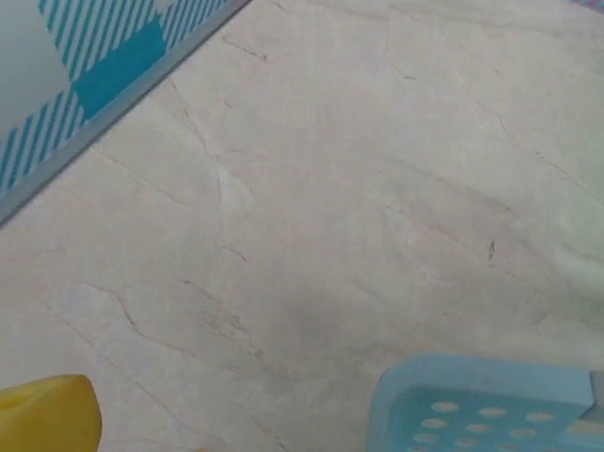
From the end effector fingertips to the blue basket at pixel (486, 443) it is 0.110 m.
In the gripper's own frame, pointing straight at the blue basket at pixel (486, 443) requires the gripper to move down.
